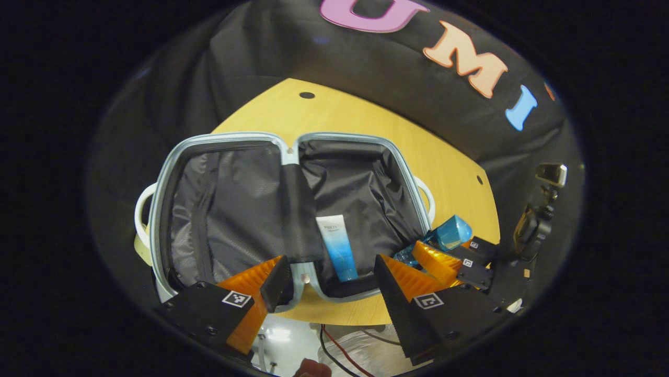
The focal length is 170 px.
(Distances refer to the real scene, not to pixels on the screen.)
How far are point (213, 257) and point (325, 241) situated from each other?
0.17 metres

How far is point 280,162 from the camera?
258mm

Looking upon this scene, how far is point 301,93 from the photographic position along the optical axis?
47.6cm

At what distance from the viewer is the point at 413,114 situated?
0.55 meters

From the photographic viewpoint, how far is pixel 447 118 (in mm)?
487

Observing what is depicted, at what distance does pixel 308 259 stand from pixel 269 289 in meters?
0.10

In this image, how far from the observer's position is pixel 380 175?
36.6cm

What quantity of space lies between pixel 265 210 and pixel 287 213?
38mm

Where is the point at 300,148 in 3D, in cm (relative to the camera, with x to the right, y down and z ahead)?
(-6.0, -8.5, 28.5)

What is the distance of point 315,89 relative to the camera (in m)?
0.52

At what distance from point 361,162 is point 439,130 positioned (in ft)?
1.55

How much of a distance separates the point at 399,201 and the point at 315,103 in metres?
0.41

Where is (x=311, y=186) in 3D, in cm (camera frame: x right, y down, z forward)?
(-4.1, -1.0, 29.6)

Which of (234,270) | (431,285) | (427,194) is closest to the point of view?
(431,285)

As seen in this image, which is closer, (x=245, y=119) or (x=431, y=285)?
(x=431, y=285)

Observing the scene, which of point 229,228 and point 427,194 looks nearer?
point 229,228

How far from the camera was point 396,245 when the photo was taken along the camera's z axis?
0.29 m

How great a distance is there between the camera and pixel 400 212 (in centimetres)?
31.9

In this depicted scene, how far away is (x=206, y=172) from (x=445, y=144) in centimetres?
83.3

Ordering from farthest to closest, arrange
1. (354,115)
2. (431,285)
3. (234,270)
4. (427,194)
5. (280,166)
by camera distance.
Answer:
(354,115)
(427,194)
(280,166)
(234,270)
(431,285)

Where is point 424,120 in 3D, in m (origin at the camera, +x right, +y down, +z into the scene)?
(0.366, -0.324, 0.550)

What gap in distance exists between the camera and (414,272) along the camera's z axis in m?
0.10
